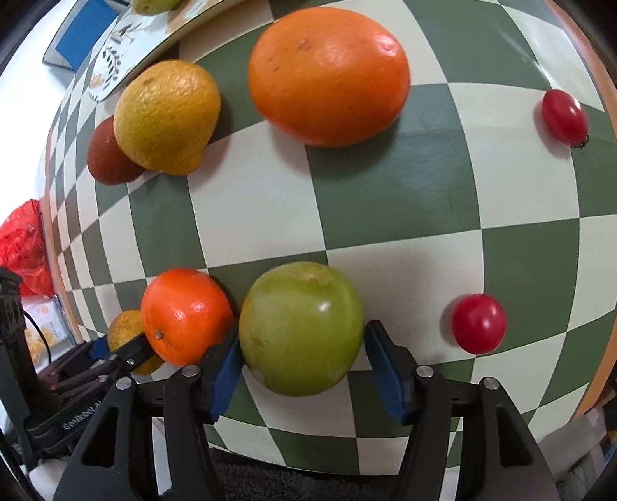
Q1. If I'm looking through this camera, how far away is the spot at (201, 248)? Tell me briefly.
A1. Roughly 14.8 cm from the viewpoint.

Q2. How far from the camera would you say the spot at (216, 217) is? Tell me briefly.
A2. Roughly 14.0 cm.

Q3. Can you estimate how far the spot at (437, 349) is from the spot at (216, 217)? Tell me briefly.
A3. Somewhere around 15.4 cm.

Q4. The spot at (437, 349) — depth? Tell me briefly.
A4. 11.5 cm from the camera.

